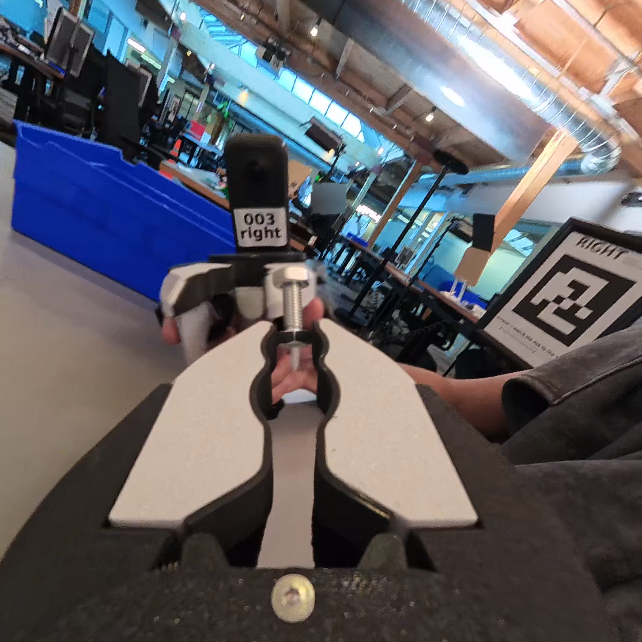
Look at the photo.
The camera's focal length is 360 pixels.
For this image, determine the depth of the point at (612, 195).
14.9ft.

What depth would a depth sensor at the camera report for the bolt at (293, 311)?
0.4ft.

Depth to the point at (548, 146), please.
13.4ft.

Camera distance of the point at (89, 217)?
1.2ft.

What is the depth value of the point at (252, 502)?
0.2ft.

Depth of the point at (556, 39) from the viewer?
12.0ft.

please estimate depth for the point at (68, 47)
7.8ft.

